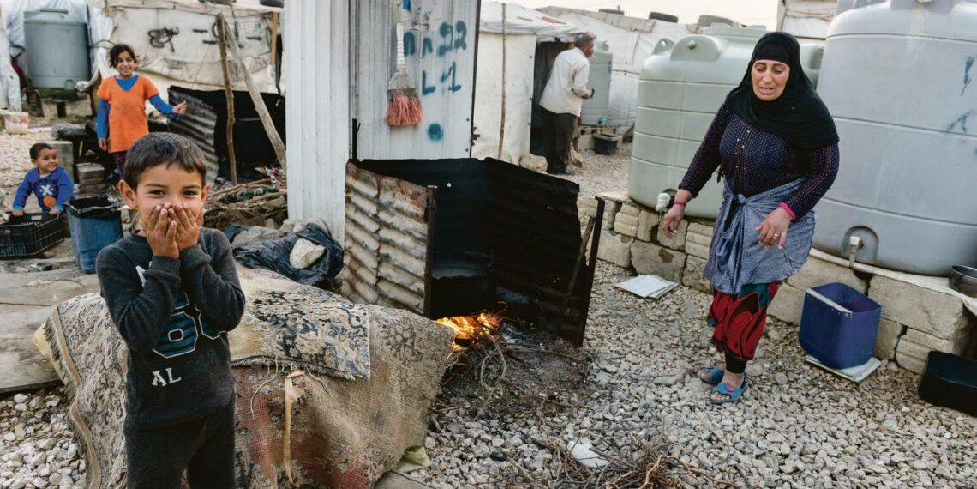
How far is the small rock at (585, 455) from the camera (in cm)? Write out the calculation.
Opposite edges: (570, 440), (599, 467)
Real size: about 20.2 cm
Size in pixels = sqrt((599 - 570)^2 + (467 - 440)^2) = 40 px
Focal length: about 630 px
Distance from the camera = focal length * real size / size in pixels = 630 * 20.2 / 40 = 318.1 cm
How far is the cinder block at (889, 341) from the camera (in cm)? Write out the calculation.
Opposite edges: (894, 321), (879, 359)
Real size: about 27.3 cm
Size in pixels = sqrt((894 - 879)^2 + (359 - 321)^2) = 41 px
Distance from the camera = focal length * real size / size in pixels = 630 * 27.3 / 41 = 419.5 cm
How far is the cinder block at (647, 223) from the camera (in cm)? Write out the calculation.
Opposite edges: (650, 210), (645, 241)
Real size: about 29.2 cm
Size in pixels = sqrt((650 - 645)^2 + (241 - 210)^2) = 31 px
Distance from the camera = focal length * real size / size in pixels = 630 * 29.2 / 31 = 593.4 cm
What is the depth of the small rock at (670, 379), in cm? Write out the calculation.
Opposite edges: (653, 383), (683, 378)
Real size: about 19.7 cm
Size in pixels = sqrt((683 - 653)^2 + (383 - 378)^2) = 30 px
Distance from the camera = focal length * real size / size in pixels = 630 * 19.7 / 30 = 413.7 cm
